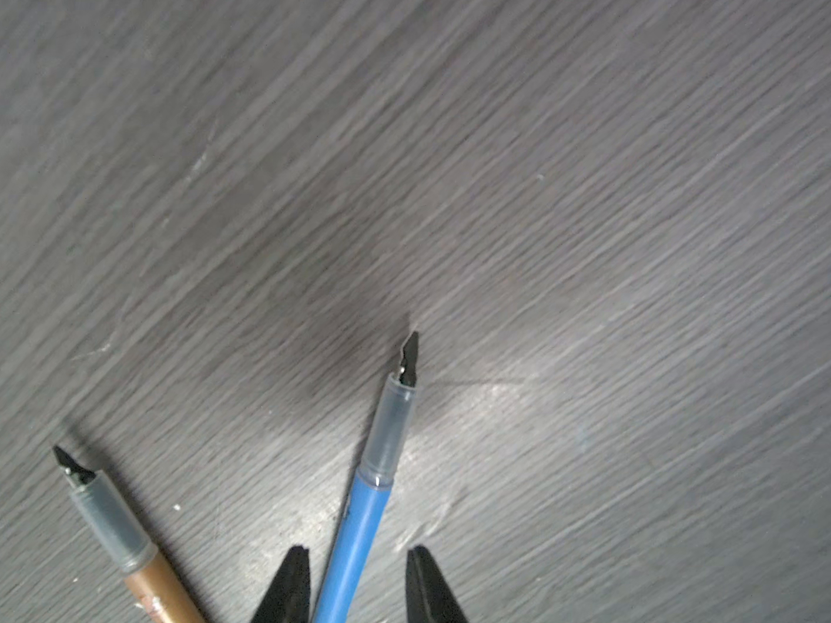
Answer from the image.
> The orange-brown pen at (163, 599) is where the blue pen at (358, 533) has to end up. Which way does it move, left or right?
Left.
> Would moving the gripper ahead by 40 millimetres carry its fingertips past the blue pen at (358, 533)? Yes or no?
Yes.
